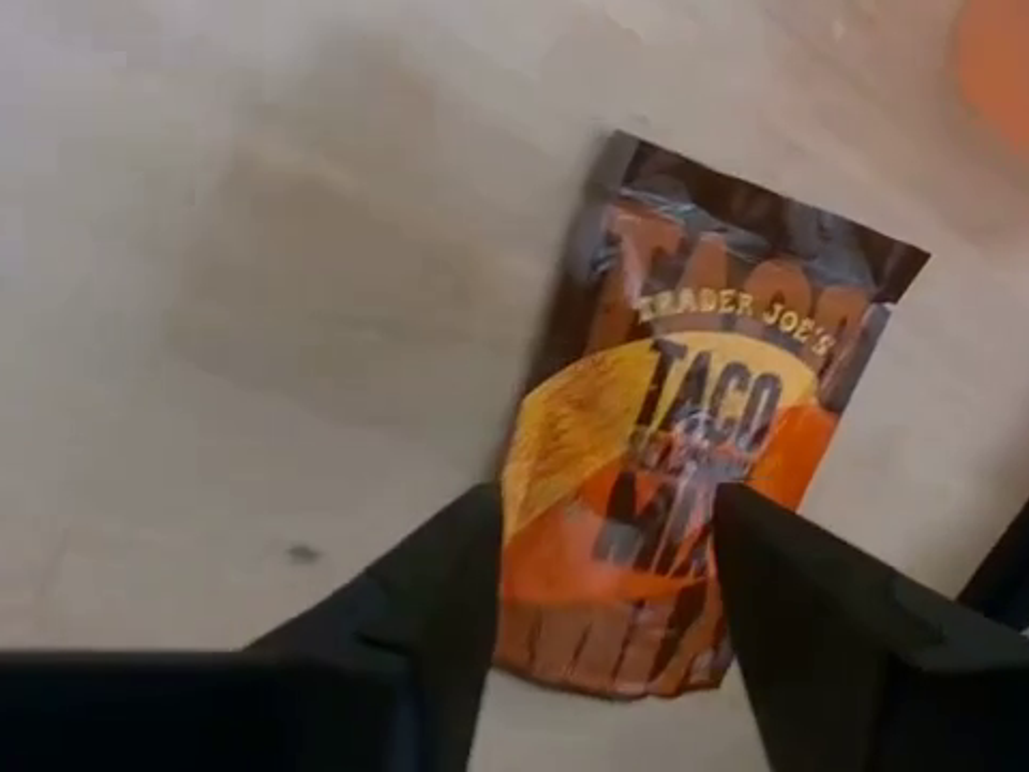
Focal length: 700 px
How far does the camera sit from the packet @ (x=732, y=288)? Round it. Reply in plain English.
Estimated at 16 cm.

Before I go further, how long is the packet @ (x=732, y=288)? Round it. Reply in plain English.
I'd say 13 cm.

